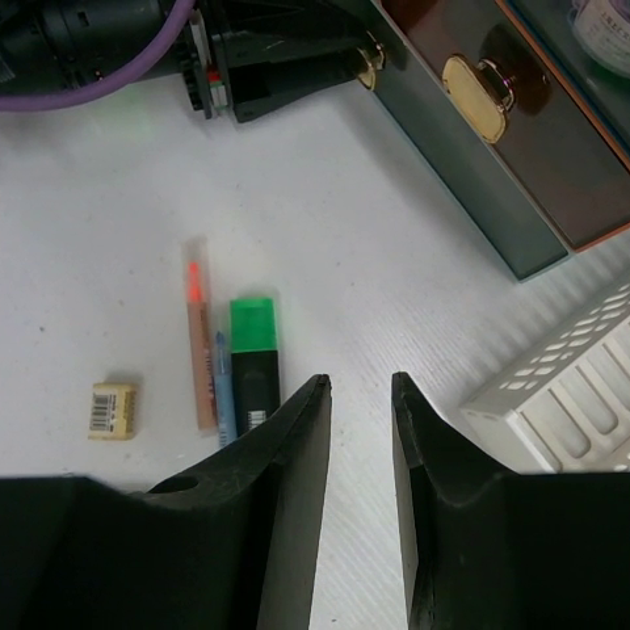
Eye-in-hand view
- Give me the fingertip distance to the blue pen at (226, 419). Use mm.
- about 179mm
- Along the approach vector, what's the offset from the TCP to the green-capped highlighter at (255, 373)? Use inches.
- about 3.5in
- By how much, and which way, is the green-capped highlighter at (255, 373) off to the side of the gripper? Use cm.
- left 6.6cm
